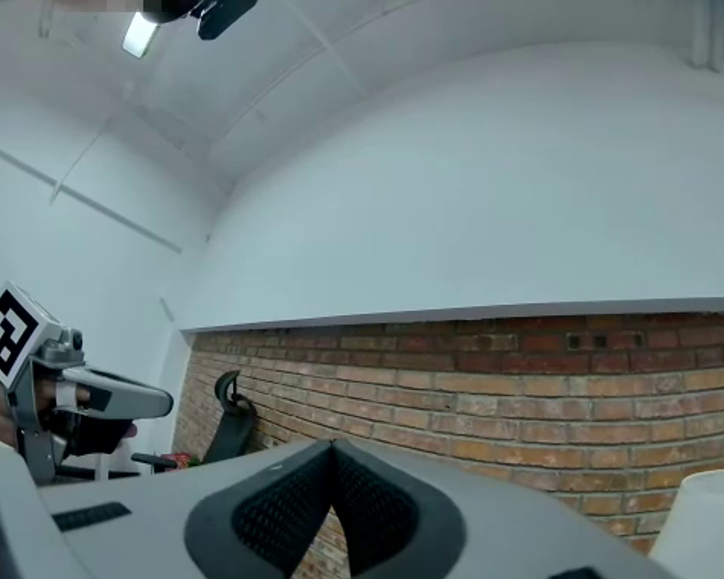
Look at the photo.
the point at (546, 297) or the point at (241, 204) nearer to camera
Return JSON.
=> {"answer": "point at (546, 297)"}
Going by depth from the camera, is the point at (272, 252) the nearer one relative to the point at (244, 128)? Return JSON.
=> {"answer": true}
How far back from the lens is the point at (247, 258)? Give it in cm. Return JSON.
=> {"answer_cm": 134}
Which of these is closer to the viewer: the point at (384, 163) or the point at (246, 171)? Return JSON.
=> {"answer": "point at (384, 163)"}
